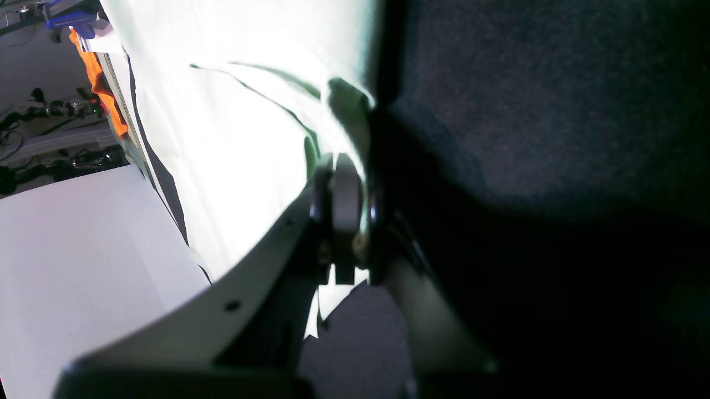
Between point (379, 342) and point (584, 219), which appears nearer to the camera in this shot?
point (584, 219)

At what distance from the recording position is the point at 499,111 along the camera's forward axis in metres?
0.08

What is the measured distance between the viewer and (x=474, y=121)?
0.277ft

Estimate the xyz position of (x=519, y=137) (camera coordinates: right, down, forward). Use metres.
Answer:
(0.042, -0.016, 0.077)

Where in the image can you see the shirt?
(233, 138)

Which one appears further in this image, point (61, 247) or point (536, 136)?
point (61, 247)

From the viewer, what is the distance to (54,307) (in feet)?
2.18

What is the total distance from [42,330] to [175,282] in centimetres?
26.7

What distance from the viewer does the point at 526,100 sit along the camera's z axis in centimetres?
7.3

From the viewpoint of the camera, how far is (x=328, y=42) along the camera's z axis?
107mm

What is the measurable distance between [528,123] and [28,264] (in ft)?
3.39

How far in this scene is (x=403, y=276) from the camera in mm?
80

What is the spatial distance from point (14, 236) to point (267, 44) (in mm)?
998

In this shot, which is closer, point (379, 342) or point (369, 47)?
point (369, 47)

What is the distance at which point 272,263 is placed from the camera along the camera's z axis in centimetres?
6.9

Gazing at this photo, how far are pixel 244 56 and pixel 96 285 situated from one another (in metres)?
0.82

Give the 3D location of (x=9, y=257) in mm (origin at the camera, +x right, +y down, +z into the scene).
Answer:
(-811, 137, 698)

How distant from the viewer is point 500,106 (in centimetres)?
7.8
